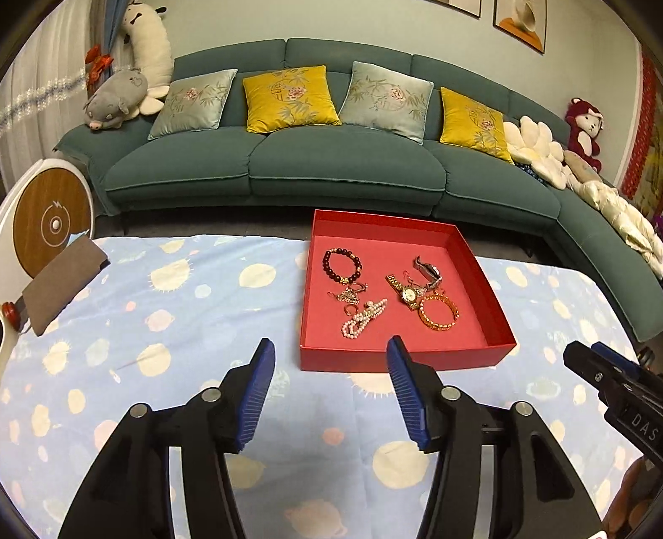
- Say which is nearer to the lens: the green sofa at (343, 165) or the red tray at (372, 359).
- the red tray
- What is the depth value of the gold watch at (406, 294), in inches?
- 12.9 inches
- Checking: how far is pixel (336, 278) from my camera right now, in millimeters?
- 350 millimeters
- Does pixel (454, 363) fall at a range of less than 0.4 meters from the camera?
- yes
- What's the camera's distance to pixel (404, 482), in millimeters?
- 169 millimeters
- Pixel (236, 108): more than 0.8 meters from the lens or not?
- yes
